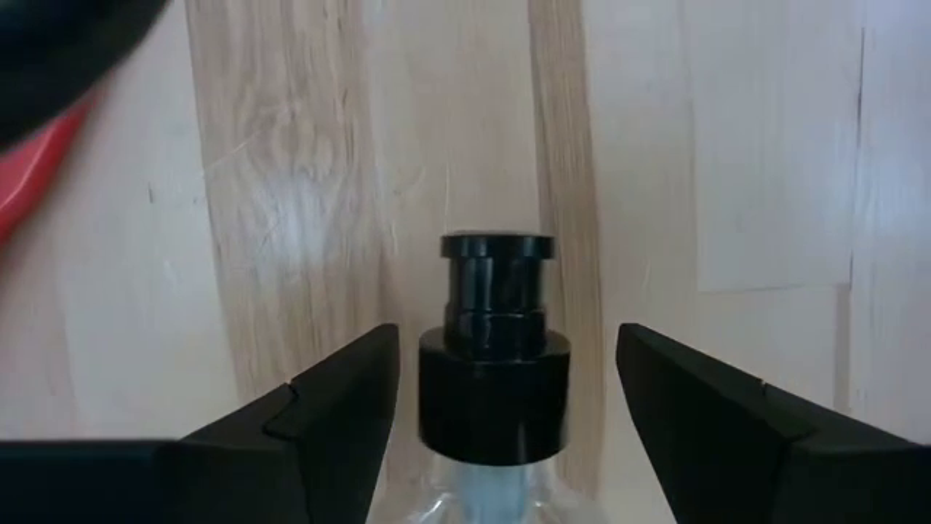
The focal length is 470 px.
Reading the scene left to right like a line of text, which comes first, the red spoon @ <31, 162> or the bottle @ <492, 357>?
the red spoon

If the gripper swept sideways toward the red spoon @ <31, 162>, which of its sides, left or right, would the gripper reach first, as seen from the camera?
right

